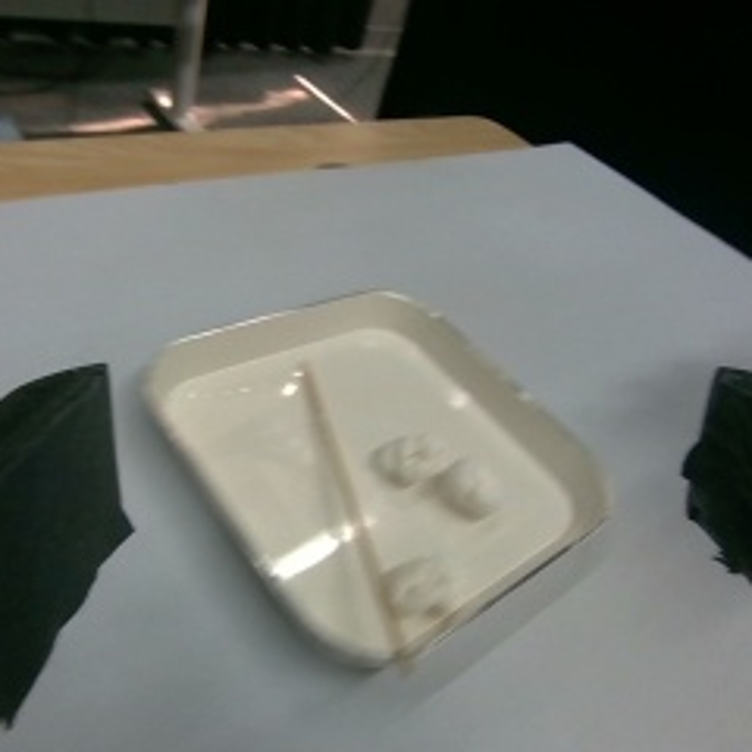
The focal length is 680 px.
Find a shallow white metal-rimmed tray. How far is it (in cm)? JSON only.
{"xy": [368, 349], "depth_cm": 32.3}
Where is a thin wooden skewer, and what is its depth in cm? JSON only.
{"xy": [371, 565], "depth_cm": 23.7}
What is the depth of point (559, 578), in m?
0.26
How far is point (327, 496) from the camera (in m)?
0.26
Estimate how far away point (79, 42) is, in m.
1.80
